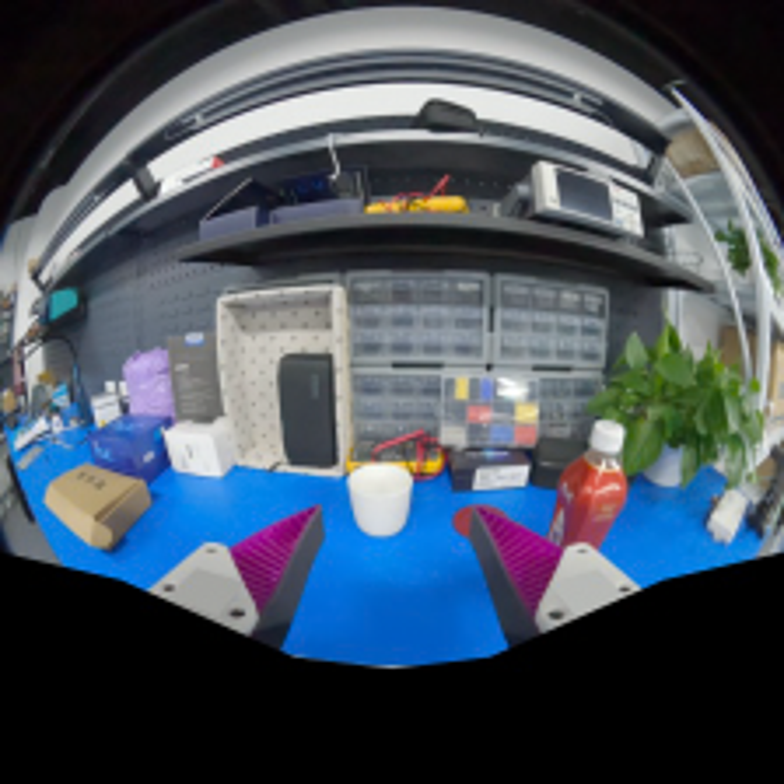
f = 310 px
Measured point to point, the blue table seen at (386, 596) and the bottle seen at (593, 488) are 10.0 in apart.
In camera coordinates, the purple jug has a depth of 22.2 in.
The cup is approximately 3.1 in in width.
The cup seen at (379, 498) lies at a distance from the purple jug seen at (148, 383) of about 25.0 in.
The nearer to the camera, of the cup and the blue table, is the blue table.
